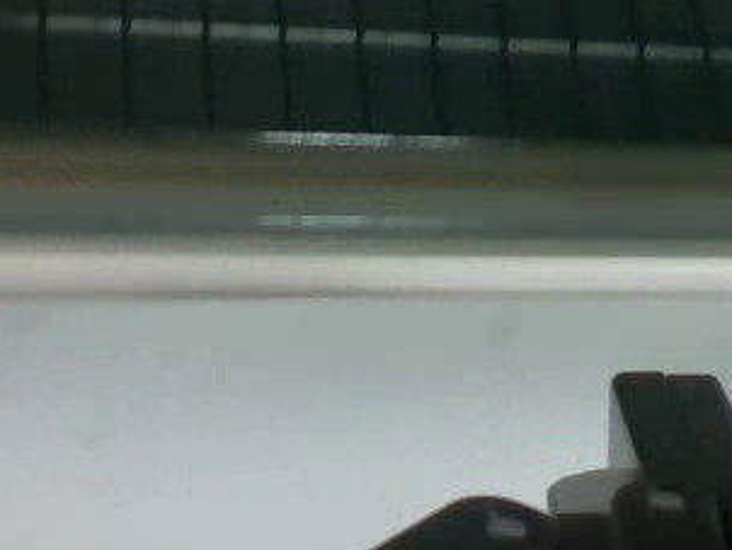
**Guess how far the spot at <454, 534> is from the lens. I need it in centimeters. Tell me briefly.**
13 cm or so.

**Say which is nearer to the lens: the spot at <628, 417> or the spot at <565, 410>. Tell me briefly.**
That's the spot at <628, 417>.

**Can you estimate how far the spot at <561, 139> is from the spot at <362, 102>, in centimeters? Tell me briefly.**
It comes to 7 cm.

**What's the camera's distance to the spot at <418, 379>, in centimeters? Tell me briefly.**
It's 47 cm away.

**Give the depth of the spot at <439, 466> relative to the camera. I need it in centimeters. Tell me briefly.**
The camera is 46 cm from the spot at <439, 466>.

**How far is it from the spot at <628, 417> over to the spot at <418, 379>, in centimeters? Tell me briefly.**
My estimate is 31 cm.

